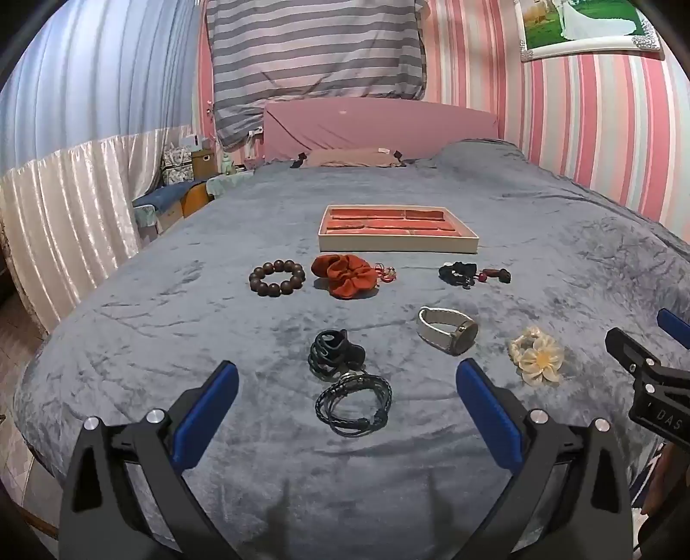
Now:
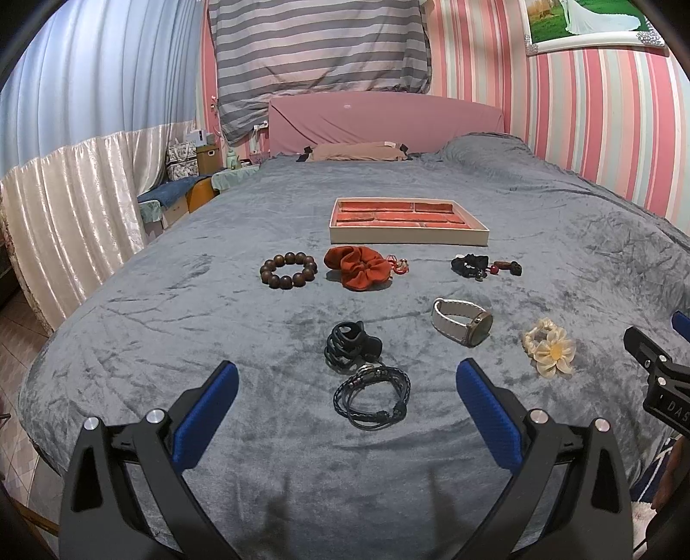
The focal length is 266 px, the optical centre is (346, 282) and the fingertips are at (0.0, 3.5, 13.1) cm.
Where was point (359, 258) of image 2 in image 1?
[346, 266]
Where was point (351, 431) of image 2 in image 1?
[333, 437]
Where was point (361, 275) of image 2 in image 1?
[347, 283]
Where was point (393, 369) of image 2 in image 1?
[375, 377]
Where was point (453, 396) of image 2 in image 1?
[435, 405]
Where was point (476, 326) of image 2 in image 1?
[460, 335]
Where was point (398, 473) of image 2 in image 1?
[378, 480]
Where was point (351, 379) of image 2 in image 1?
[334, 386]
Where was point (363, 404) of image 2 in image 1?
[345, 411]
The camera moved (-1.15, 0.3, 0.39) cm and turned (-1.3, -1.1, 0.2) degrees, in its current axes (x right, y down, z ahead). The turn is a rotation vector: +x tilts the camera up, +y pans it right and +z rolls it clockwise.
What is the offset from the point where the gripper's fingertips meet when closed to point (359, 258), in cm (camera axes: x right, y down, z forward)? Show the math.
Same point in image 1: (346, 266)
Lens distortion: small
Without the rotation = (346, 266) rotated by (1.3, 1.1, -0.2) degrees = (351, 260)
Disparity in x = 351 - 359 = -8 px, too small to triangulate
Depth by eye ≈ 38.9 cm
Right of the camera = (x - centre x) * depth / focal length = (359 - 346) * 38.9 / 266 = 1.9 cm
Down from the camera = (y - centre y) * depth / focal length = (258 - 282) * 38.9 / 266 = -3.5 cm
From the fingertips = (right, down, depth) - fingertips = (1.9, -3.5, 38.9) - (0.0, 3.5, 13.1) = (1.9, -7.0, 25.8) cm
Would the fingertips close on that exact spot? no
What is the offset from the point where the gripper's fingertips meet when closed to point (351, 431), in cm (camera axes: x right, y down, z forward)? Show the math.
Same point in image 1: (333, 437)
Lens distortion: too large to triangulate
Depth by eye ≈ 19.9 cm
Right of the camera ≈ 0.5 cm
Down from the camera ≈ 12.5 cm
From the fingertips = (right, down, depth) - fingertips = (0.5, 12.5, 19.9) - (0.0, 3.5, 13.1) = (0.5, 9.0, 6.8) cm
Would the fingertips close on that exact spot? no
